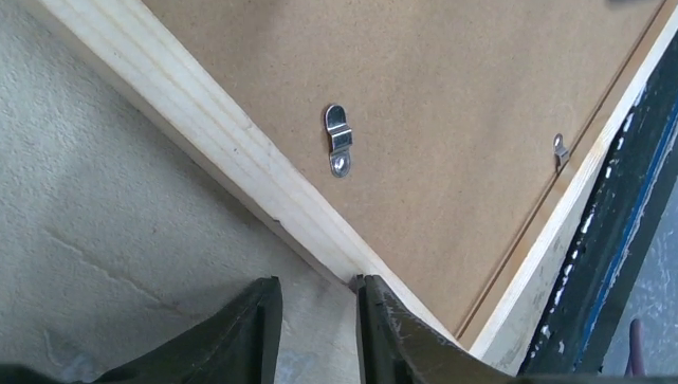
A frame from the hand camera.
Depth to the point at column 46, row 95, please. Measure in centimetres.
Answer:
10.3 centimetres.
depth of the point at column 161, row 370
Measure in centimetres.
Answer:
7.2 centimetres.
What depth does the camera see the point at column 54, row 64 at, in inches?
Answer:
4.1 inches.
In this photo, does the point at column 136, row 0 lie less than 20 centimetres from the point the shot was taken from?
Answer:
Yes.
